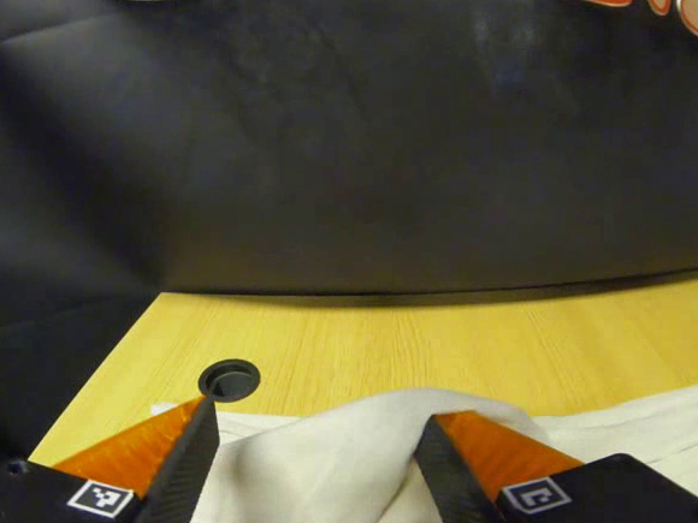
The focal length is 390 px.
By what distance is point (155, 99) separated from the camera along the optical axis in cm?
19.6

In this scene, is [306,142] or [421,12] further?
[306,142]

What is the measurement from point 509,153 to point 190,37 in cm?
20.4

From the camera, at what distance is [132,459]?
0.085 metres

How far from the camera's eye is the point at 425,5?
155 millimetres

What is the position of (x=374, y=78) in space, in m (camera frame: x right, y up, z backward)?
(0.016, 0.113, -0.190)

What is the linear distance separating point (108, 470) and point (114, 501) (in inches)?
0.91

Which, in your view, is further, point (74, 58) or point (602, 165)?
point (602, 165)

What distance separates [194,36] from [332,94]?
0.089 m

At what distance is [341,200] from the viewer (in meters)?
0.253

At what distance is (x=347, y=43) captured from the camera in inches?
6.87

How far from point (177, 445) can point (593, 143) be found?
28.0cm

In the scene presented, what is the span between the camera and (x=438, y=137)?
213 millimetres

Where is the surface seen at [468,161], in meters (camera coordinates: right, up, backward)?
(0.076, 0.069, -0.224)

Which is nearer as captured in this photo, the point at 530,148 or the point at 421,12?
the point at 421,12

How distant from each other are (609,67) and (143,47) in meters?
0.277

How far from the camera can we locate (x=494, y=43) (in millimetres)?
164

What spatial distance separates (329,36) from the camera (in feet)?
0.560

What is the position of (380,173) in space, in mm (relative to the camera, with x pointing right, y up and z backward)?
(21, 63, -236)

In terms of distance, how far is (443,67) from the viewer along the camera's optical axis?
0.180m

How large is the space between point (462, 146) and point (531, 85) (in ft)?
0.198
